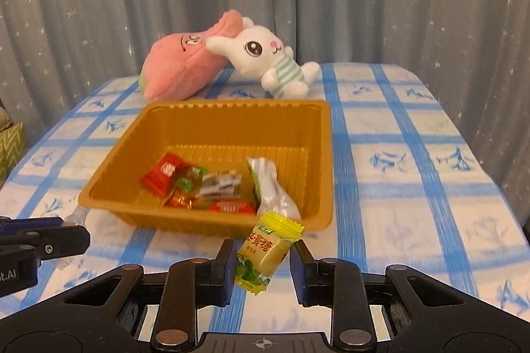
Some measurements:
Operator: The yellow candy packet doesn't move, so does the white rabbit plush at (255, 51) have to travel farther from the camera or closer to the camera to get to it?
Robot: closer
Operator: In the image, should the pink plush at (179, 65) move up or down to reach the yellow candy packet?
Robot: down
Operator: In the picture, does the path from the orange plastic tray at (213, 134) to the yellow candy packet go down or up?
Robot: down
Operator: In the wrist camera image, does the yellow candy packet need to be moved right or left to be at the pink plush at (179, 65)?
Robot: left
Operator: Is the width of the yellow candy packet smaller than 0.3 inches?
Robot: No.
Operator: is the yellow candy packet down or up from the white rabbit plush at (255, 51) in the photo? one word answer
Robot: down
